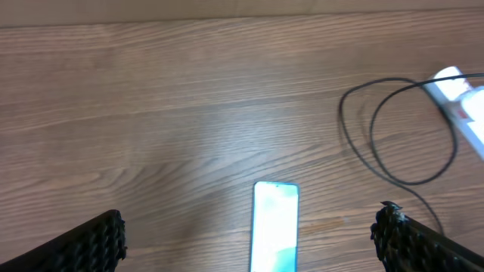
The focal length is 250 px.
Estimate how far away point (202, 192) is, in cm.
40.1
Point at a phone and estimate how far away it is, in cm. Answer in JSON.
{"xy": [276, 195], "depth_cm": 40.9}
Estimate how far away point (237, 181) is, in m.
0.41
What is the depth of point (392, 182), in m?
0.45
